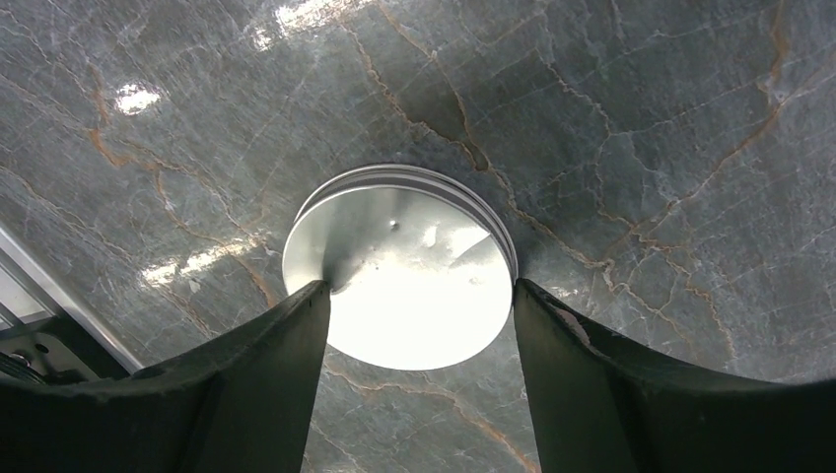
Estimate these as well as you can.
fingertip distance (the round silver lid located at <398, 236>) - 1.0 inches
